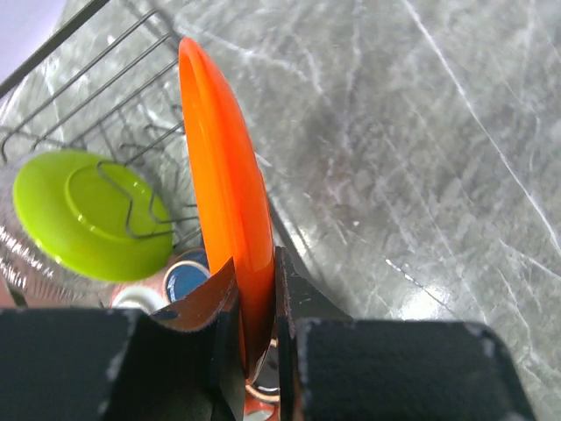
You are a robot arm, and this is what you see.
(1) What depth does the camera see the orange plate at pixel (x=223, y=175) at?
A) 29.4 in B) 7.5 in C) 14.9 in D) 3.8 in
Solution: D)
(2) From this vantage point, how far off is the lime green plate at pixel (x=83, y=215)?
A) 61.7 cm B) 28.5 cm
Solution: B)
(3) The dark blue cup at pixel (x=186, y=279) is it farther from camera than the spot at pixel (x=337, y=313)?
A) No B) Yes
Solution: B)
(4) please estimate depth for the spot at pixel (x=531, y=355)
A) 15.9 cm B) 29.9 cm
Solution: B)
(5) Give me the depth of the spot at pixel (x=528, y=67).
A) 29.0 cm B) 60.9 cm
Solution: A)
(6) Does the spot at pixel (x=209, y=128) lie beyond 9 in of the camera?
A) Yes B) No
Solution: B)
